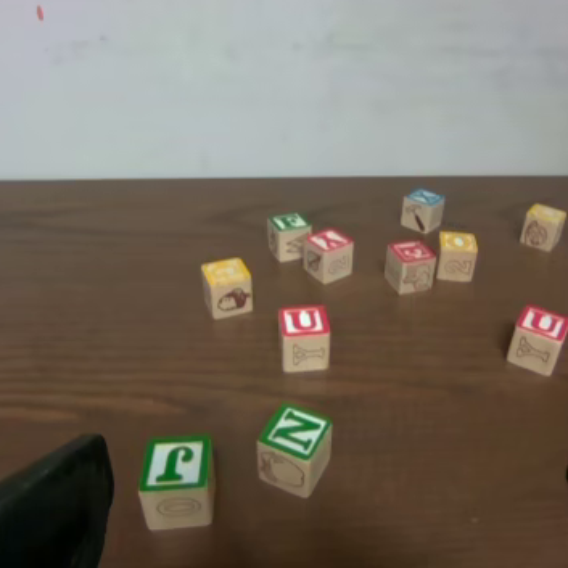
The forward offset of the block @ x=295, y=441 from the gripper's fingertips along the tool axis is 12.4 centimetres.
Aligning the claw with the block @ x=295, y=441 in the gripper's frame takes 2.0 centimetres to the left and 11.2 centimetres down.
